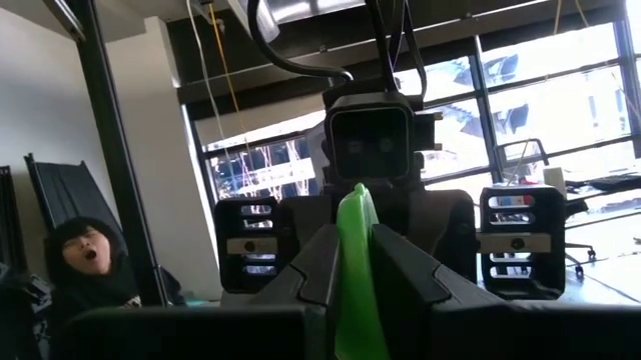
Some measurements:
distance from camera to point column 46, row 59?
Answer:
9.1 feet
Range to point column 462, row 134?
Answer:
11.5 feet
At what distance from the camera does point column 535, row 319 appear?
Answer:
0.1 feet
